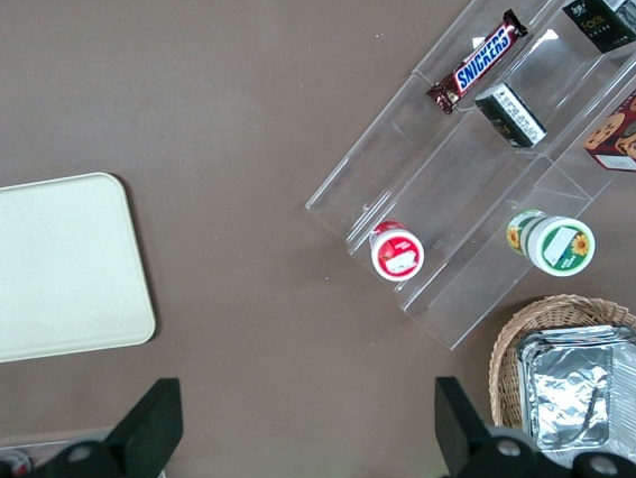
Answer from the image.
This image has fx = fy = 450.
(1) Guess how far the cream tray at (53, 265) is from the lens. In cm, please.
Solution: 66.5 cm
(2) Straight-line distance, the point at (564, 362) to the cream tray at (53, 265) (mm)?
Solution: 722 mm
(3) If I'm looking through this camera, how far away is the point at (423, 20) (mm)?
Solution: 558 mm
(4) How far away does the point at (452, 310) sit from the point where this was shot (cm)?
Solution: 62.4 cm
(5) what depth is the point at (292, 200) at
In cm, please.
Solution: 62.0 cm
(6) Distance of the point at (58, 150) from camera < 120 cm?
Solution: Yes
